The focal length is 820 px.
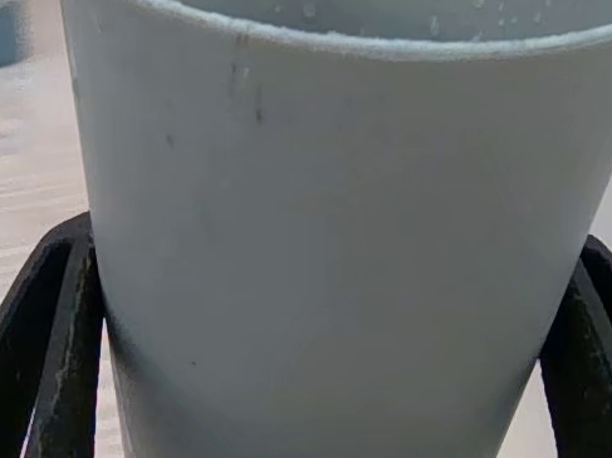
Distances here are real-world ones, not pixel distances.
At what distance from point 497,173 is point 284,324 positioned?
3.2 cm

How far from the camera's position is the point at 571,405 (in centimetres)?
12.1

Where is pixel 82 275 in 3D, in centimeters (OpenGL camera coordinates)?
(-3.5, -0.7, -12.3)

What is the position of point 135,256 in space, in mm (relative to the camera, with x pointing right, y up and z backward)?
(-23, -4, -109)

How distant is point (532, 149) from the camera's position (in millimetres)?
92

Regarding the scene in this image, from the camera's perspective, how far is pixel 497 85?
8.4cm

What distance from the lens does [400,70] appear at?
0.081 meters

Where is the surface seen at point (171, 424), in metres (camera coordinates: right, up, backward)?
(-0.021, -0.030, -0.125)

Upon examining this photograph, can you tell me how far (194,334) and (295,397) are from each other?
0.64 inches

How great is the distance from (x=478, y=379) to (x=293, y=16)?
0.071 metres

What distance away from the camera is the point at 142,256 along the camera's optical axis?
10.8 cm

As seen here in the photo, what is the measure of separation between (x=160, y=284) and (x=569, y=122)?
0.054 m

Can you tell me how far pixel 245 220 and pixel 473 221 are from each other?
0.086ft

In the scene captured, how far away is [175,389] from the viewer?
0.119 metres

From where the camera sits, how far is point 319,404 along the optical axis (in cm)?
11.2

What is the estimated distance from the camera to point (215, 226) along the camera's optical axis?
9.8 centimetres

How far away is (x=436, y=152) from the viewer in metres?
0.088

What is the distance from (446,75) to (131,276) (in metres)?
0.053
